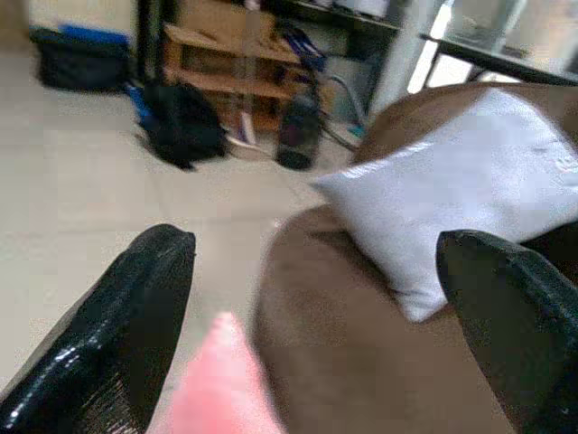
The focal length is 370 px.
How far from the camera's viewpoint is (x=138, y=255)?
75 mm

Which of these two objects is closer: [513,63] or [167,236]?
[167,236]

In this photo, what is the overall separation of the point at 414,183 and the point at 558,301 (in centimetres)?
48.9

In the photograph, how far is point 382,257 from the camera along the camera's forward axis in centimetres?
51.3

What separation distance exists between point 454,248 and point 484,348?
2.5cm

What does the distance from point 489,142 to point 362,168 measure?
19.8 cm

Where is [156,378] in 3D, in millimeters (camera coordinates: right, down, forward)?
(-28, 34, 76)

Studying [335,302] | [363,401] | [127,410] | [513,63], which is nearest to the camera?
[127,410]

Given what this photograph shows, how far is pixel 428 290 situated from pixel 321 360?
0.169 metres

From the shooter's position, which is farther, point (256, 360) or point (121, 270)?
point (256, 360)

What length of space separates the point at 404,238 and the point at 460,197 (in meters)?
0.101

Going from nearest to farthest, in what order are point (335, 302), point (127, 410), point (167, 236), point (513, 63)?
point (127, 410)
point (167, 236)
point (335, 302)
point (513, 63)

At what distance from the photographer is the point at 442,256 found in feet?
0.339

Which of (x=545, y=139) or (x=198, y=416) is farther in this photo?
(x=545, y=139)

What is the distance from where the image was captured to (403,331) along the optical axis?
486 millimetres

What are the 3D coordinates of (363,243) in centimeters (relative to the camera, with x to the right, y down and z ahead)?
(10.8, 4.2, 53.7)

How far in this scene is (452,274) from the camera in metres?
0.098

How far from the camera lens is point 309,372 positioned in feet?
1.471

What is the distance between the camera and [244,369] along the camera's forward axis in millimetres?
467

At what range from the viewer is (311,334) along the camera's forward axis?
19.04 inches

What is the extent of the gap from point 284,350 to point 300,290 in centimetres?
9.2

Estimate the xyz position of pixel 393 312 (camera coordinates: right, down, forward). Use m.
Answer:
(0.143, 0.135, 0.509)

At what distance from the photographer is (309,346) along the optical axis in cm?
47.2
